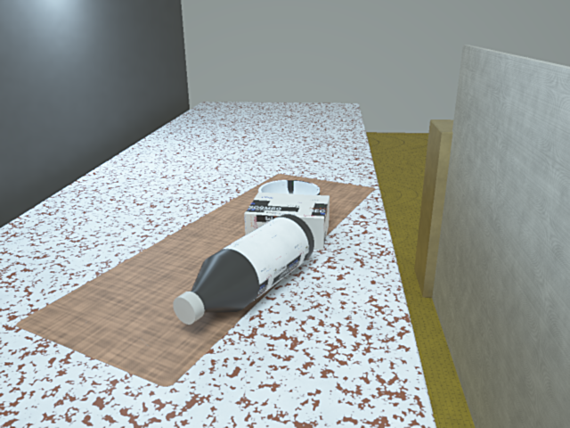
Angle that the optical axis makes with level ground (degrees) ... 22 degrees
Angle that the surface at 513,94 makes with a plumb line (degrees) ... 0 degrees
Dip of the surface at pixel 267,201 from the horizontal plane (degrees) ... 0 degrees
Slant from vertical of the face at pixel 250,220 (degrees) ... 0 degrees
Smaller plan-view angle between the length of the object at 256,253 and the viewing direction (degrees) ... 33 degrees
